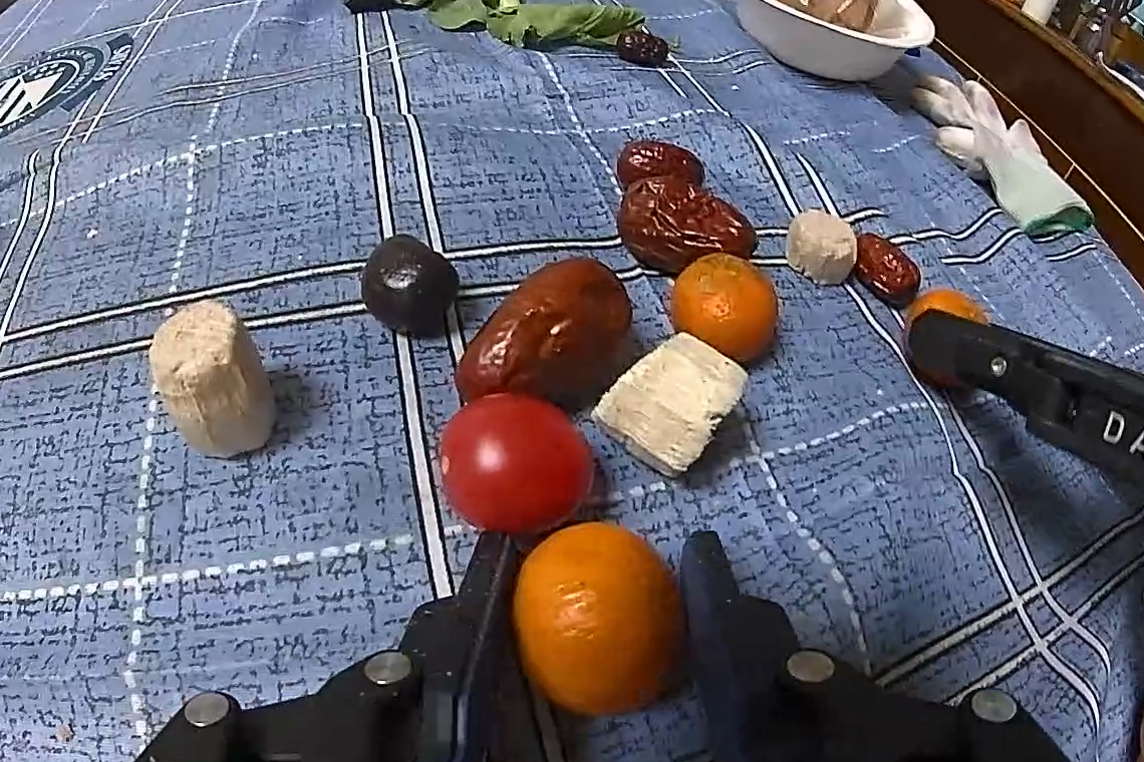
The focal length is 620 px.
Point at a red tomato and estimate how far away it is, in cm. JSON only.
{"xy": [515, 462], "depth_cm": 11.6}
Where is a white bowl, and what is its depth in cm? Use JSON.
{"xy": [828, 50], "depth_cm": 30.6}
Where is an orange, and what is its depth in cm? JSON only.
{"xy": [599, 625], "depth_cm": 9.6}
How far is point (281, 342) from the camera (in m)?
0.150
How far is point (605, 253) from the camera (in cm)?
19.5
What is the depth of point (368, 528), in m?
0.125
